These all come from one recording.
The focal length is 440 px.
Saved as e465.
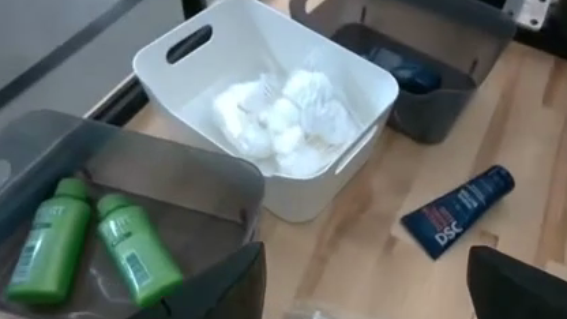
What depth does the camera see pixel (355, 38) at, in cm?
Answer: around 51.7 cm
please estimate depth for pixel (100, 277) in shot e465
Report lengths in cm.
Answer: around 34.5 cm
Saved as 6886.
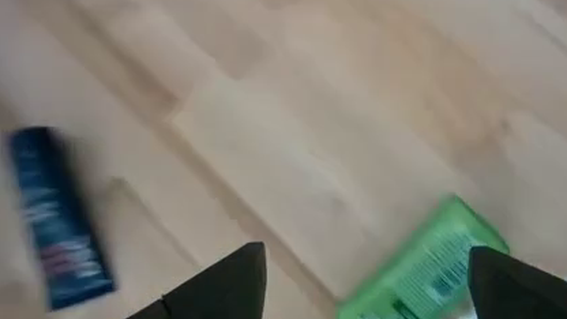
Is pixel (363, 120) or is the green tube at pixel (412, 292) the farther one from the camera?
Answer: pixel (363, 120)
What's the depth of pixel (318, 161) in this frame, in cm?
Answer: around 23.1 cm
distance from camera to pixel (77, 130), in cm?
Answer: around 28.5 cm
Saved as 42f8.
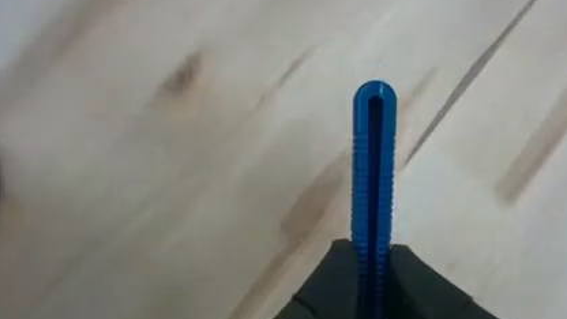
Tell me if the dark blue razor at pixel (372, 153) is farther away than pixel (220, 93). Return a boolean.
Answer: false
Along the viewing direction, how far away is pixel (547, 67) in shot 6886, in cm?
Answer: around 20.2 cm
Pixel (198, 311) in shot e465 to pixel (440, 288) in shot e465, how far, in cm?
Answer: around 31.2 cm
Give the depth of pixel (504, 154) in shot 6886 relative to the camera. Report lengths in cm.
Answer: around 20.2 cm
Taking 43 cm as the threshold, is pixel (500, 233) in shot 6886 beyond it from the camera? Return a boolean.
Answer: false
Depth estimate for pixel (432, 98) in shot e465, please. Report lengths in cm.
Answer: around 37.8 cm
